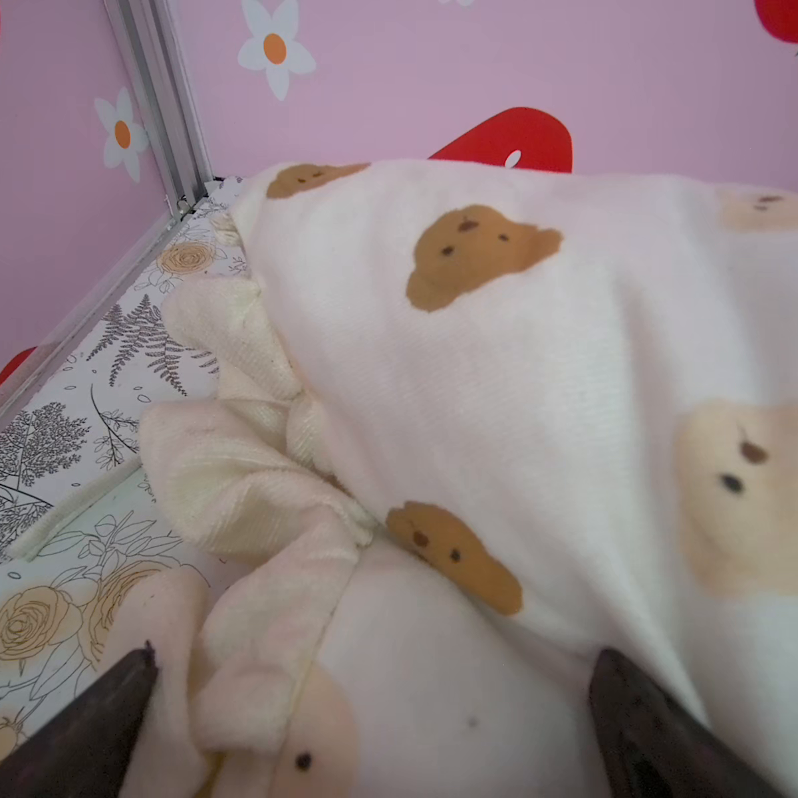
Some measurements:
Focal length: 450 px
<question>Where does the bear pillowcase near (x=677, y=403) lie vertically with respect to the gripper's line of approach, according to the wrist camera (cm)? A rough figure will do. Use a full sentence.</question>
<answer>According to the wrist camera, the bear pillowcase near (x=677, y=403) sits relative to the claw's center line at 6 centimetres up.</answer>
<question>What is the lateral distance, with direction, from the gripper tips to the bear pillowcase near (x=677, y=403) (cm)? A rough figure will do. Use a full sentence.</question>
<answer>The left-right offset of the bear pillowcase near (x=677, y=403) with respect to the end effector is 5 centimetres to the right.</answer>
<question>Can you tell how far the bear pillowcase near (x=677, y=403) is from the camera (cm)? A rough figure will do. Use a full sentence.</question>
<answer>The z-distance from the camera to the bear pillowcase near (x=677, y=403) is 7 centimetres.</answer>
